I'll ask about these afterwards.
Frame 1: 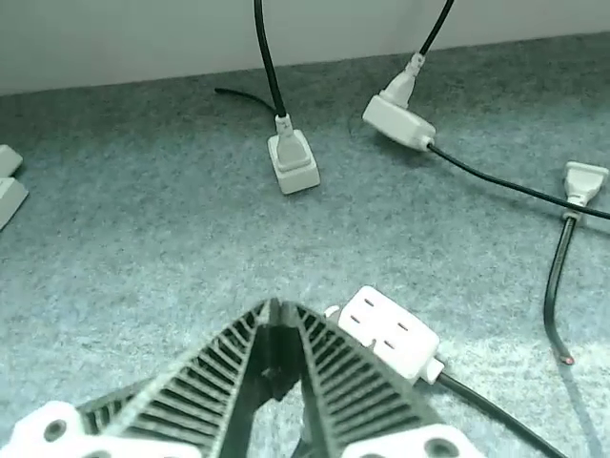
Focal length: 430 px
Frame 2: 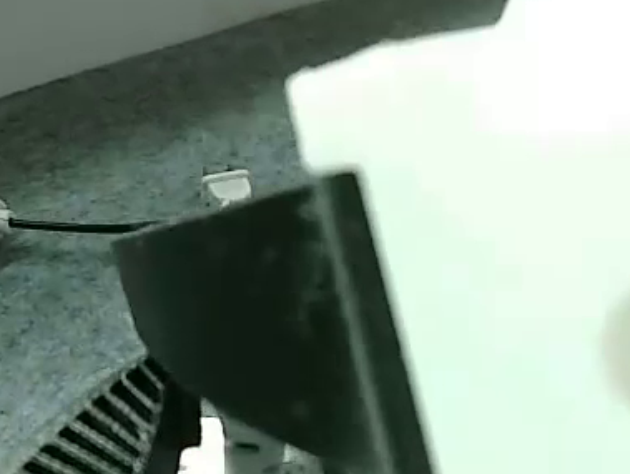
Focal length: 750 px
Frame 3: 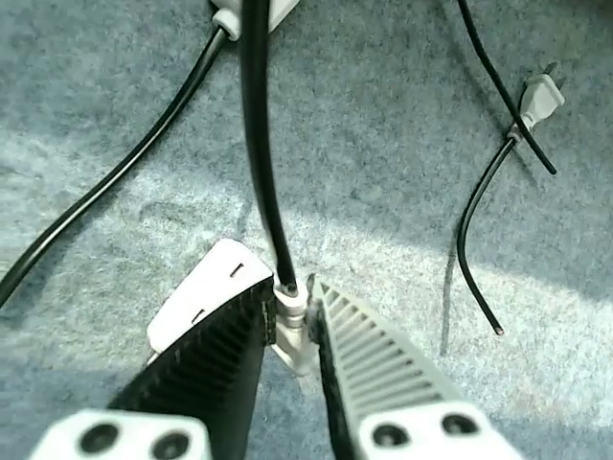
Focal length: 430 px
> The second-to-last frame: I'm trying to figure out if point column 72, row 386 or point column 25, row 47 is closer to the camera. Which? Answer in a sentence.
In the depth comparison of point column 72, row 386 and point column 25, row 47, the closer one is point column 72, row 386.
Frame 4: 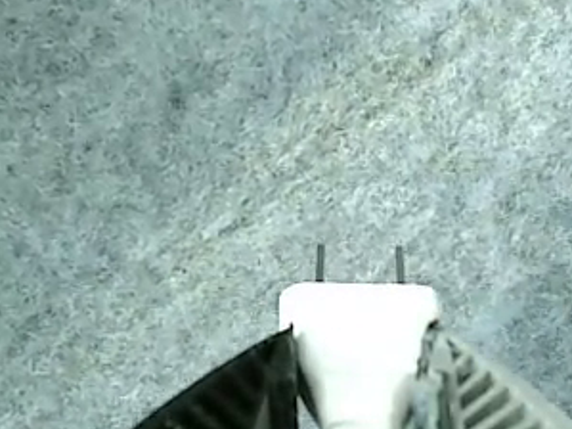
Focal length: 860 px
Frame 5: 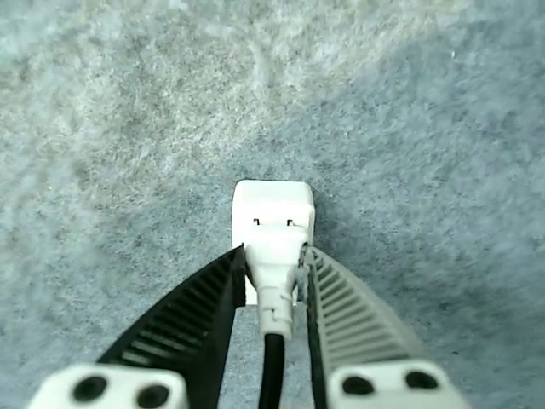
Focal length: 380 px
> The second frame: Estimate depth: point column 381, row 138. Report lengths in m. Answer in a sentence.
Looking through the camera, point column 381, row 138 is about 0.049 m away.
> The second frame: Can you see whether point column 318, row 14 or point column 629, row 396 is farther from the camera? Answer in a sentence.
Checking point column 318, row 14 against point column 629, row 396, the farther from the camera turns out to be point column 318, row 14.
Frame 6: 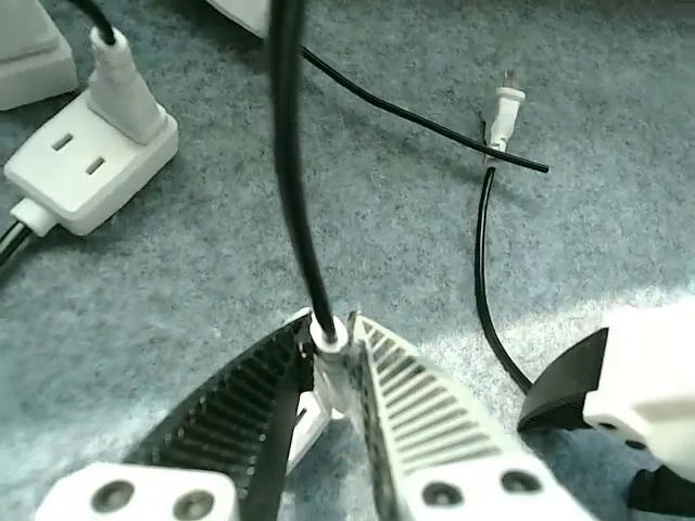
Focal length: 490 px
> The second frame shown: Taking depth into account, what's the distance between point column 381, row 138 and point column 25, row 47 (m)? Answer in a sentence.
The distance separating point column 381, row 138 and point column 25, row 47 is roughly 0.430 m.
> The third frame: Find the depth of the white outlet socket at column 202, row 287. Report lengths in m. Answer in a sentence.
The depth of the white outlet socket at column 202, row 287 is 0.163 m.
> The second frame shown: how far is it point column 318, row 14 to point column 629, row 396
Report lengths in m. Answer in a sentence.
The direct distance between point column 318, row 14 and point column 629, row 396 works out to 0.556 m.
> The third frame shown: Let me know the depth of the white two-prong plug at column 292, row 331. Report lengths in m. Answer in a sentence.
The white two-prong plug at column 292, row 331 sits 0.122 m from the camera.
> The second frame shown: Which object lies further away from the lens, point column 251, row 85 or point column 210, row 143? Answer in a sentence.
Between point column 251, row 85 and point column 210, row 143, the object deeper in the scene is point column 251, row 85.
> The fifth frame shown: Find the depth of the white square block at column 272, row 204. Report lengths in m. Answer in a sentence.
From the lens, the white square block at column 272, row 204 is about 0.133 m away.
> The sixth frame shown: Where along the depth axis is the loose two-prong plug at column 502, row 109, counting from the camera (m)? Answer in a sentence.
The depth of the loose two-prong plug at column 502, row 109 is 0.212 m.
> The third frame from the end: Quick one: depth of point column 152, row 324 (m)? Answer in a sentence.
The distance from the camera to point column 152, row 324 is 0.231 m.
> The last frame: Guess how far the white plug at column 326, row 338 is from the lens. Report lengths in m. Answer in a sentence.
The depth of the white plug at column 326, row 338 is 0.119 m.
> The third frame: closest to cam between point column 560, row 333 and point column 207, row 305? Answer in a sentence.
Checking point column 560, row 333 against point column 207, row 305, the one with less depth is point column 207, row 305.
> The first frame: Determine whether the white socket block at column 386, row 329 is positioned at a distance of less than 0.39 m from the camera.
Yes.
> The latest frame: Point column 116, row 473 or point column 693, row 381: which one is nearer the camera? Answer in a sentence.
Between point column 693, row 381 and point column 116, row 473, the nearer to the camera turns out to be point column 116, row 473.
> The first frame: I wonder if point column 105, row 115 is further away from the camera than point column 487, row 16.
Yes.
